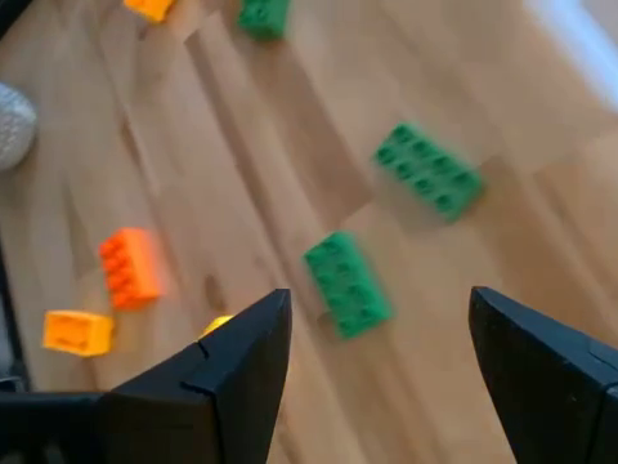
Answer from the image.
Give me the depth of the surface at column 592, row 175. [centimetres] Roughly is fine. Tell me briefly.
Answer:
Roughly 22 centimetres.
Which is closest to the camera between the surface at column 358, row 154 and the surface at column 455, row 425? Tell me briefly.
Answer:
Pretty sure it's the surface at column 455, row 425.
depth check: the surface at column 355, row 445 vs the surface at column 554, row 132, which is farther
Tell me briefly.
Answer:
The surface at column 355, row 445 is the farther one.
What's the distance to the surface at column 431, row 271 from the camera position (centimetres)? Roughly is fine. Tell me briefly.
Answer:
About 26 centimetres.
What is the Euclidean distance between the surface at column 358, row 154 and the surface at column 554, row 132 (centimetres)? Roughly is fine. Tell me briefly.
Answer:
That's roughly 12 centimetres.
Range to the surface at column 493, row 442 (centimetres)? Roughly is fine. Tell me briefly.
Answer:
Estimated at 23 centimetres.
